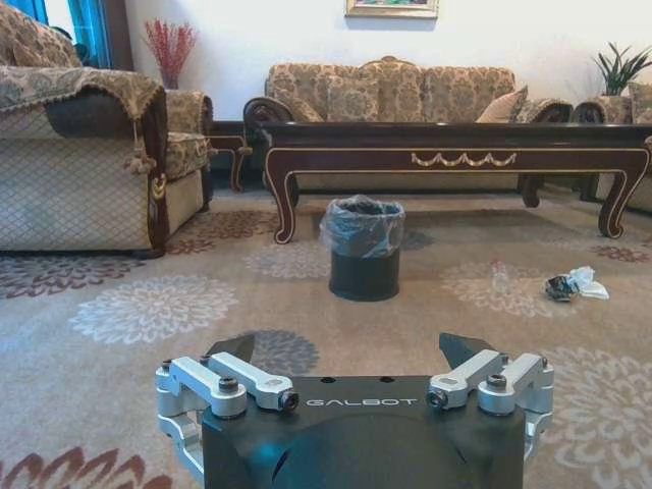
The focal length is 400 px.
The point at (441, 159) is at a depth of 1.72 m.
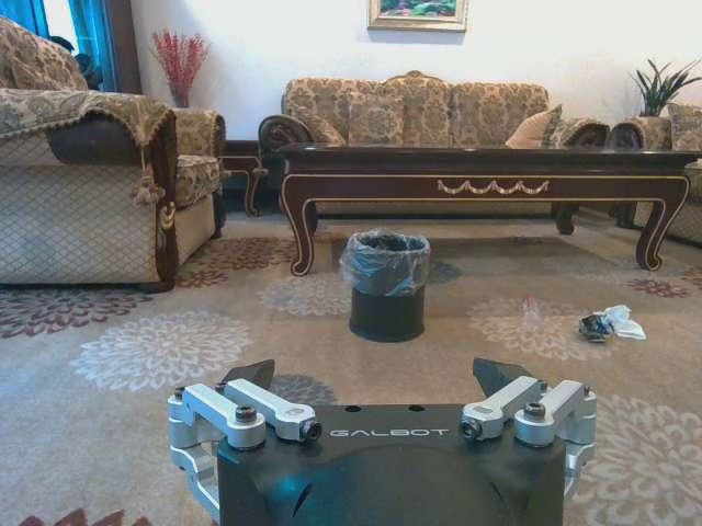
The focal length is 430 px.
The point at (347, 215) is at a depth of 2.93 m.
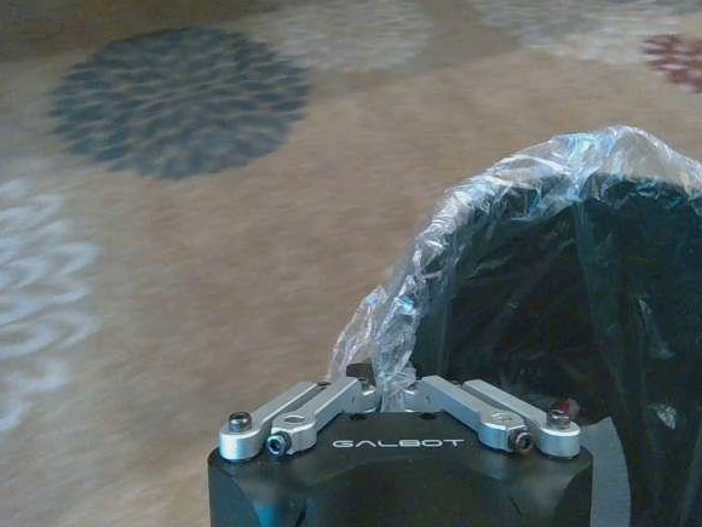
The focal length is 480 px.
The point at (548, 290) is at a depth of 0.23 m.
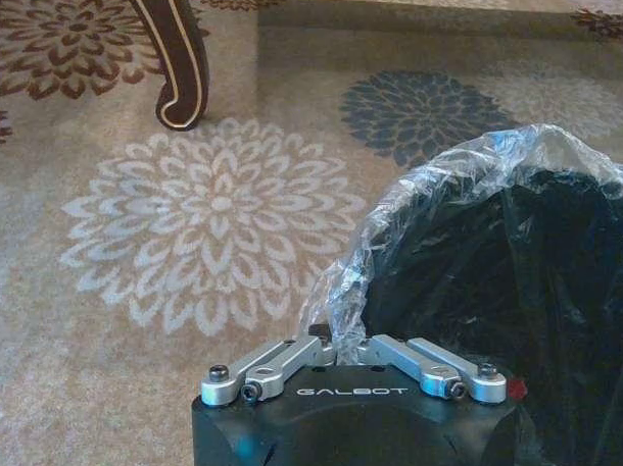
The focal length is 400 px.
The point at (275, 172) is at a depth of 0.70 m.
